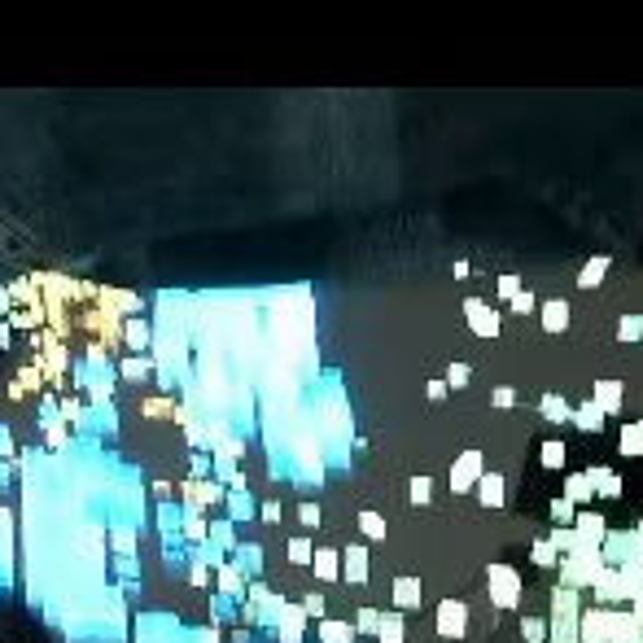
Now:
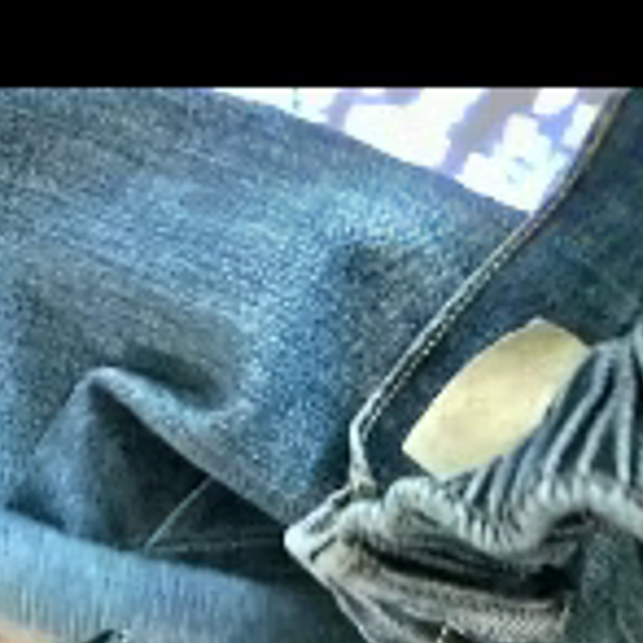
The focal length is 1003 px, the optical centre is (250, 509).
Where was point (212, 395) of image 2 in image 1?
out of view
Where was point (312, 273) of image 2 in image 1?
out of view
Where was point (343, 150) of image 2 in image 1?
out of view
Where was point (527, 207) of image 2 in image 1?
out of view
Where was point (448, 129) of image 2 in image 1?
out of view
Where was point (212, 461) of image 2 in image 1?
out of view
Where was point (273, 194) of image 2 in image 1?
out of view
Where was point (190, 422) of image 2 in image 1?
out of view
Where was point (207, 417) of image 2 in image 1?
out of view
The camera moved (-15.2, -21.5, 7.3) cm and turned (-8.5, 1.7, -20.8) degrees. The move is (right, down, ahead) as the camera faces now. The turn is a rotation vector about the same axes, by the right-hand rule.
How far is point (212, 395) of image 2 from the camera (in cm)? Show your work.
Same point in image 1: out of view, so can't triangulate
Estimated depth ≈ 20.0 cm
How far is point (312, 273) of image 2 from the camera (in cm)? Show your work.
Same point in image 1: out of view, so can't triangulate
Estimated depth ≈ 19.5 cm
